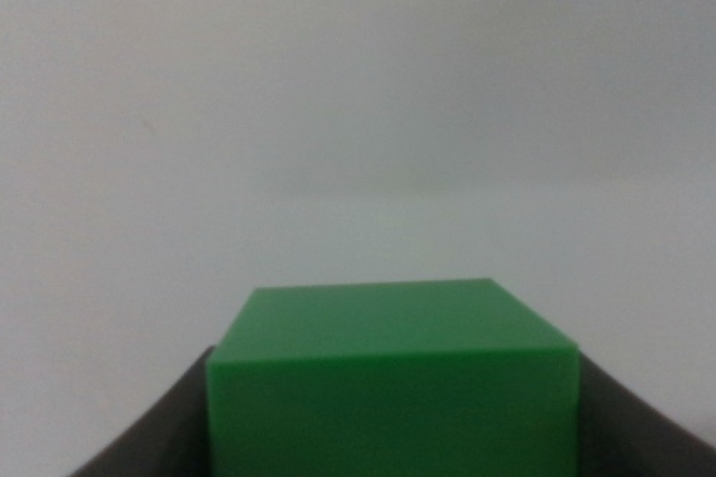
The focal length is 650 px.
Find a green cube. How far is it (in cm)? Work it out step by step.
Pixel: (386, 383)
Endpoints: (207, 382), (578, 382)
Apparent size = 578 - 207 = 371 px
Physical size ≈ 5.4 cm
Distance = focal length × physical size / apparent size = 650 × 5.4 / 371 = 9.5 cm
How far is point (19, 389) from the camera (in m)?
0.20
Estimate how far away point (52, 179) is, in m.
0.19
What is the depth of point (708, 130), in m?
0.19
